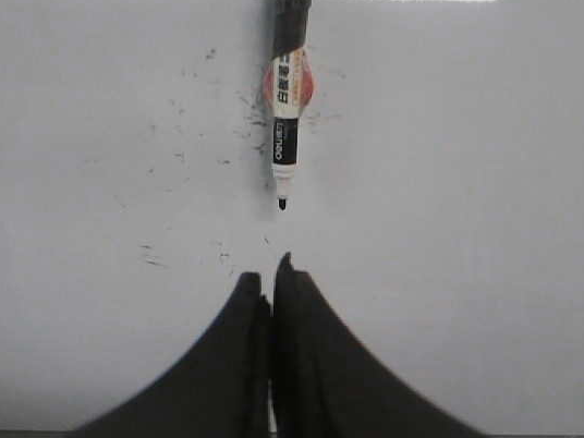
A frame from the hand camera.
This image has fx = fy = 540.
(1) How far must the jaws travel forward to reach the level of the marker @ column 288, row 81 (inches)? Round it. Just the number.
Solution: 8
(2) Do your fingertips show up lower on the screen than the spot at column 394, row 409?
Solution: Nope
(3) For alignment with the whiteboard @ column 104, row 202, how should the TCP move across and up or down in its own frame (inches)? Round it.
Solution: left by 4 / down by 2
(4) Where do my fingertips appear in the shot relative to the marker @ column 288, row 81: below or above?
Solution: Below
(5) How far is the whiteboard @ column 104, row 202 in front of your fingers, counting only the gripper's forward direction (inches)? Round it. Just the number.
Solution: 9
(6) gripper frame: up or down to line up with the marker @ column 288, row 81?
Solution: up
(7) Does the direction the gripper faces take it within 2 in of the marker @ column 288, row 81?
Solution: Yep
